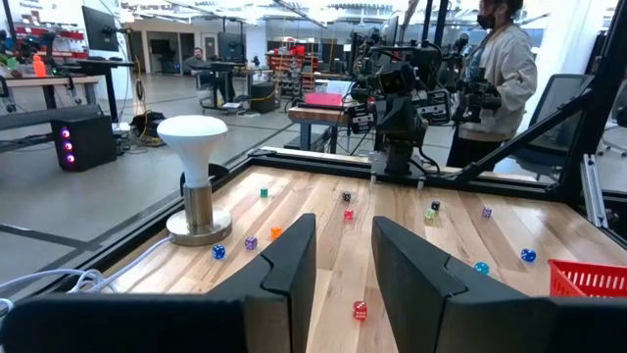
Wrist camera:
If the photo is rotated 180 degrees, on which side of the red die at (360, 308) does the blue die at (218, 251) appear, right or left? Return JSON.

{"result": "right"}

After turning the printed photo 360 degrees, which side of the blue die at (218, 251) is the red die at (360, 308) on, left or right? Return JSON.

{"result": "right"}

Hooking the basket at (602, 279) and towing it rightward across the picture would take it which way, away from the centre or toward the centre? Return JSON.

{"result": "away from the centre"}

